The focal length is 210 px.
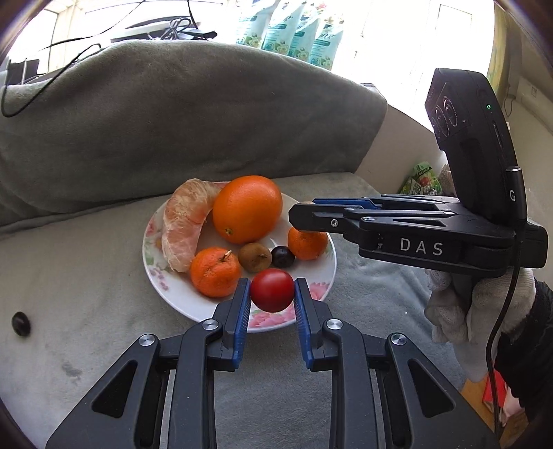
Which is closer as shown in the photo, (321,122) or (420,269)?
(420,269)

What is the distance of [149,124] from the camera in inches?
6.88

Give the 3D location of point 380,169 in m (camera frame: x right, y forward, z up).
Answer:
(0.299, 0.519, 0.166)

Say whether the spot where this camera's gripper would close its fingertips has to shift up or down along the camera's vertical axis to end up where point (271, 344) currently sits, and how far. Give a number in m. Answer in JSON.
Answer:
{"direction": "down", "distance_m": 0.056}

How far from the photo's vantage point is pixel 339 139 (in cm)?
34.8

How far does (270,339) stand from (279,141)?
26.1cm

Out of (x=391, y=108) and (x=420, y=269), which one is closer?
(x=420, y=269)

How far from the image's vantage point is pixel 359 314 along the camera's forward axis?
186 mm

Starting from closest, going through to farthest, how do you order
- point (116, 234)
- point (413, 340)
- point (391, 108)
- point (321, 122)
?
point (413, 340)
point (116, 234)
point (321, 122)
point (391, 108)

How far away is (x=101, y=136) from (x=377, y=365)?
0.27m

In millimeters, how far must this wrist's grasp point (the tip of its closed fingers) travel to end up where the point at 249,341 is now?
59

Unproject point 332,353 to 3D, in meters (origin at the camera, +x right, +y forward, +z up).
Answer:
(0.021, 0.065, -0.044)

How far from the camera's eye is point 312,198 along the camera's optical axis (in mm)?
318

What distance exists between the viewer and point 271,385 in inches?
4.94

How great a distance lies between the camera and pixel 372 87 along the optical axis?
0.32 meters

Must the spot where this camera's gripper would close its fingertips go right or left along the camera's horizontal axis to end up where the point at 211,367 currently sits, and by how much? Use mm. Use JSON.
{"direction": "left", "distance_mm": 22}

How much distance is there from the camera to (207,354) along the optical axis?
0.06 meters

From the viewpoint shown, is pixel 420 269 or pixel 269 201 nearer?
pixel 269 201

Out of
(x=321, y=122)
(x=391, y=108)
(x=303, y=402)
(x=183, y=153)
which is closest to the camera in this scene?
(x=303, y=402)

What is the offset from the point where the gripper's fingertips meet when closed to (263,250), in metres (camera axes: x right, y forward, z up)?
(-0.007, 0.056, 0.016)

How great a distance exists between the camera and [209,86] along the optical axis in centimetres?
18.5

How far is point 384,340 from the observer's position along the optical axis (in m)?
0.07

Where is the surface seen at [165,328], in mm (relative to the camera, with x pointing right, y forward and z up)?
(-84, 140, -78)

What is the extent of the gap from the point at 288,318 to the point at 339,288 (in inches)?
3.43

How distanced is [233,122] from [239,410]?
291 mm

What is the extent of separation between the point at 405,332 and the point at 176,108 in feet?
1.11

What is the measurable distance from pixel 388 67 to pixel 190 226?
178.5 centimetres
